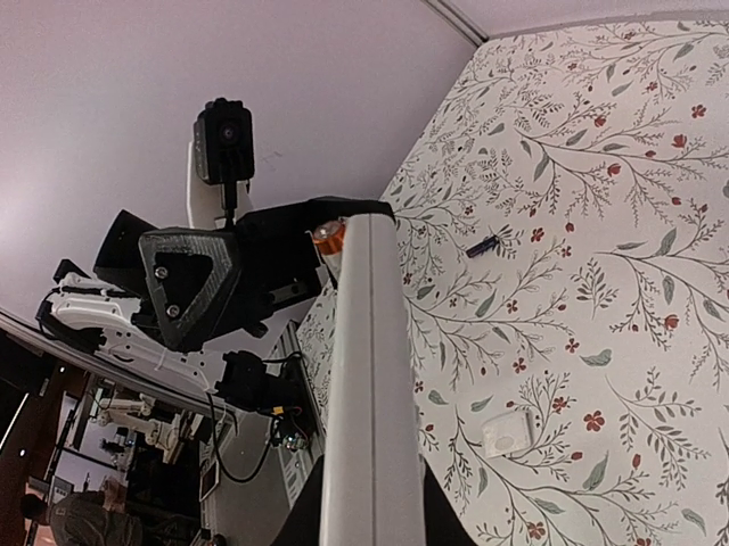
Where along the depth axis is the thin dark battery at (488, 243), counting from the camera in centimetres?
42.5cm
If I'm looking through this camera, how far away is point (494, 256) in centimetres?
41.3cm
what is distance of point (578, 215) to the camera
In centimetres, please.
33.5cm
